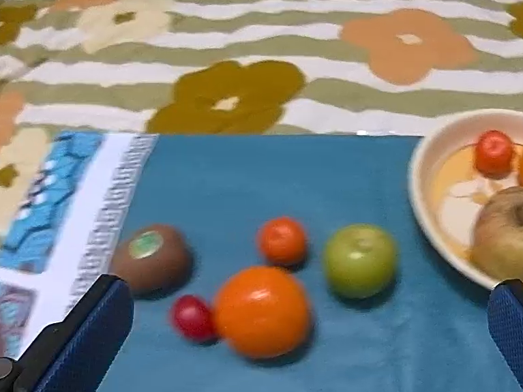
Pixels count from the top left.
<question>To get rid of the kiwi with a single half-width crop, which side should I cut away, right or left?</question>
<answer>left</answer>
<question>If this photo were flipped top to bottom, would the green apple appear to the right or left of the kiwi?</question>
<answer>right</answer>
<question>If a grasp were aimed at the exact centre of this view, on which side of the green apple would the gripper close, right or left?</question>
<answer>left</answer>
